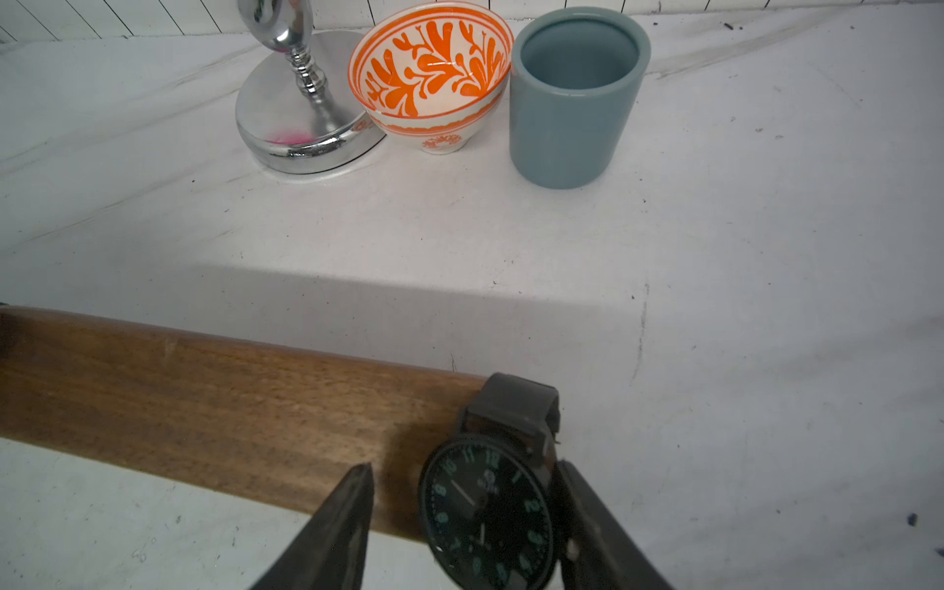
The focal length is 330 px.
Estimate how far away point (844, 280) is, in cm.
19.4
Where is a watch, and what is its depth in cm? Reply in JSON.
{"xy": [486, 511], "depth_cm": 8.3}
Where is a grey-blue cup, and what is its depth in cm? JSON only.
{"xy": [581, 50], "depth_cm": 21.1}
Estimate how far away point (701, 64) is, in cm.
28.0
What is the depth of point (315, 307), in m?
0.224
